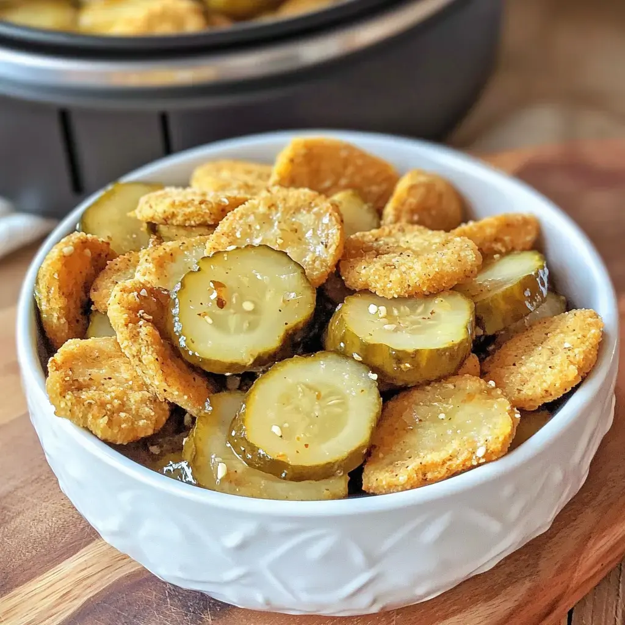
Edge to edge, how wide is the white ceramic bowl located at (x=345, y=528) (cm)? 14 centimetres
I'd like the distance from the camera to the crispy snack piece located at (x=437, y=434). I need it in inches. 12 inches
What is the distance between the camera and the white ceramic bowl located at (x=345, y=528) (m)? 0.30 metres
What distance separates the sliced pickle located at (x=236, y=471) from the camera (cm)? 31 centimetres
